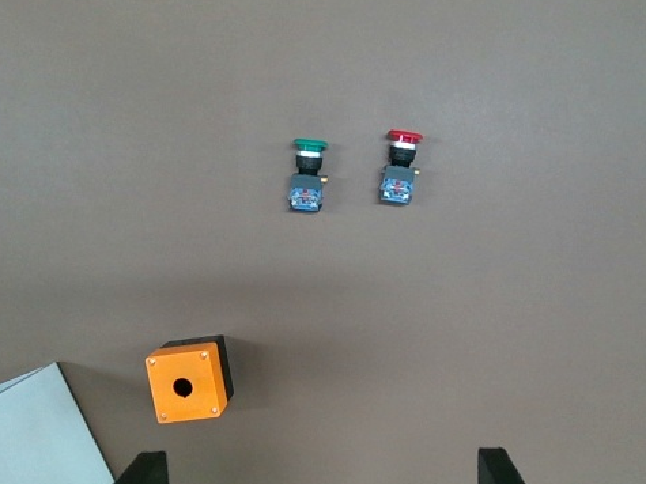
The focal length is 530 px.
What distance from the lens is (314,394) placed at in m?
0.636

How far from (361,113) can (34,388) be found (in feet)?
1.565

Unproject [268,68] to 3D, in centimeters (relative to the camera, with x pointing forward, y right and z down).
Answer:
(60.0, -6.0, -19.2)

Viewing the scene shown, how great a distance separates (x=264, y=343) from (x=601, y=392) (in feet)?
1.351

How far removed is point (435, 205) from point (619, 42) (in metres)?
0.266

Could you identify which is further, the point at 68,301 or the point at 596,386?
the point at 68,301

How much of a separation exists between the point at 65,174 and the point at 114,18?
0.607 ft

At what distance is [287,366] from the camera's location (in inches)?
25.01

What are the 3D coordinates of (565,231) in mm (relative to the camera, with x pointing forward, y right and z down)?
(589, 279, -12)

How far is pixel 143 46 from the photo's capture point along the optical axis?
610 mm

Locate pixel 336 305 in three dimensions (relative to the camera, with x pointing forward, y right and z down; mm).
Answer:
(622, 17, 75)

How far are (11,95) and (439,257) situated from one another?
52.5 centimetres

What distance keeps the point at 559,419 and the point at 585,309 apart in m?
0.140

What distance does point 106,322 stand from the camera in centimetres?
64.9

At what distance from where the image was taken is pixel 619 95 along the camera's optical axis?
567 mm

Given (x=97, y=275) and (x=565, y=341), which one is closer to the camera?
(x=565, y=341)

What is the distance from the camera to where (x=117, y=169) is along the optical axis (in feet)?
2.060

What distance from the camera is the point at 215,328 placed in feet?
2.094

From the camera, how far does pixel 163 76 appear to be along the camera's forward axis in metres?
0.612

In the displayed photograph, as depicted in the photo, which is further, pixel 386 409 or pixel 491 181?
pixel 386 409

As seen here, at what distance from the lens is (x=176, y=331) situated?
64.3 cm
